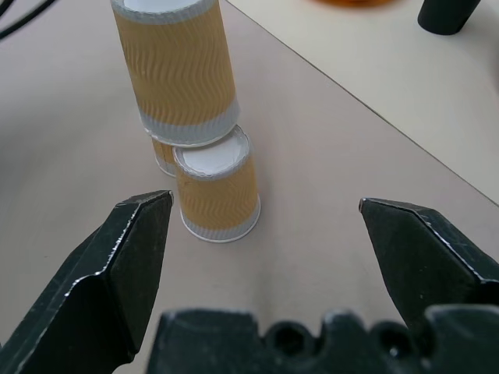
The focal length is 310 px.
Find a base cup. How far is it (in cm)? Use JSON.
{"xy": [217, 187], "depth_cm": 20.1}
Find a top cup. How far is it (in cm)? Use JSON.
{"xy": [175, 69], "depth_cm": 15.7}
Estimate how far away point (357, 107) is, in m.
0.35
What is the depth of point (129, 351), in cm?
6.7
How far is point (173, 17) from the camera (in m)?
0.14
